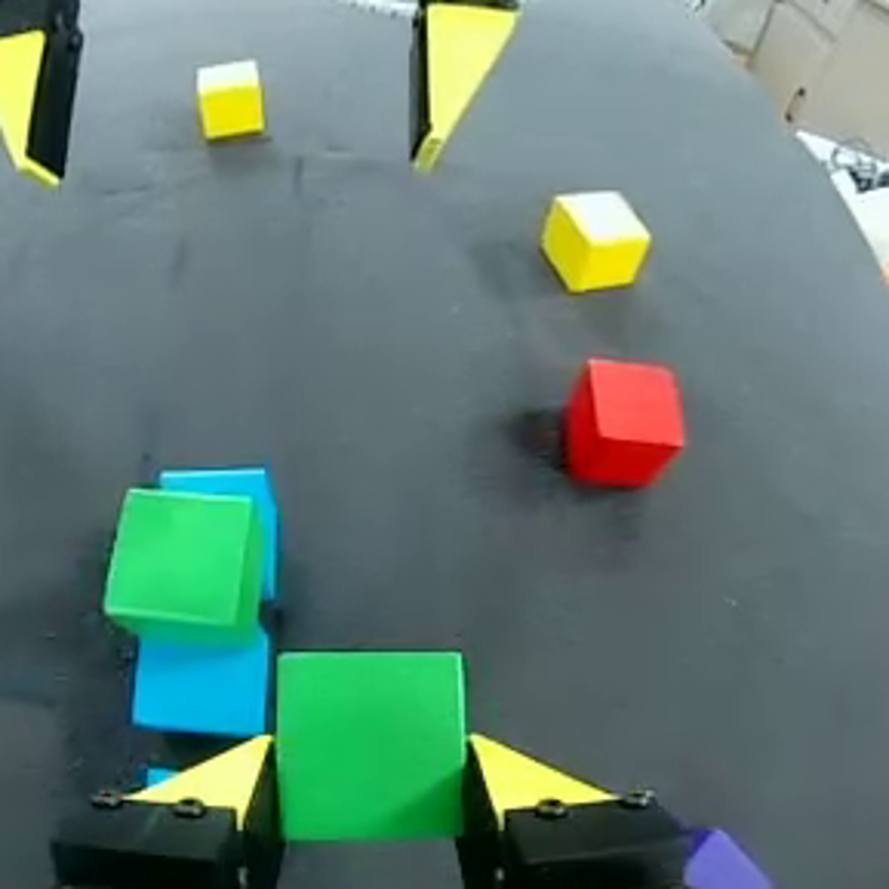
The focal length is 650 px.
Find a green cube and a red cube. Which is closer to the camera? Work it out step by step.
Green cube: at (370, 718), depth ≈ 10.4 cm
Red cube: at (622, 422), depth ≈ 18.8 cm
Comparison: 10.4 < 18.8
Answer: green cube
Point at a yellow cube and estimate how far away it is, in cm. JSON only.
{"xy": [595, 238], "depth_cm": 22.3}
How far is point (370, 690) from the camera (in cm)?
10.6
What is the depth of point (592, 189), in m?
0.281
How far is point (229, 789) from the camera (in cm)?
8.6
